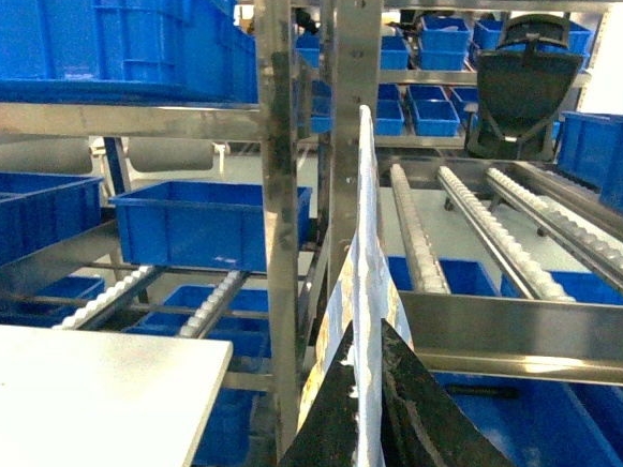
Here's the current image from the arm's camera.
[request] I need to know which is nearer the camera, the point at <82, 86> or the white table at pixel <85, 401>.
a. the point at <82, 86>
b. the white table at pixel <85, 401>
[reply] a.
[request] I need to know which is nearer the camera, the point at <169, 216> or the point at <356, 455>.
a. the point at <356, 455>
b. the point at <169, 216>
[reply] a.
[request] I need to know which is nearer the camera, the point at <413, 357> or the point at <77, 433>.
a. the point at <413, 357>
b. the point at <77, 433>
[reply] a.
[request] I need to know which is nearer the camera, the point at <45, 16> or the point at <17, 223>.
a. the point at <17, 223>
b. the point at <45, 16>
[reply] b.
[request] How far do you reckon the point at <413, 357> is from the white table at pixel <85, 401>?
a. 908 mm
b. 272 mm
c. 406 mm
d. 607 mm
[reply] d.
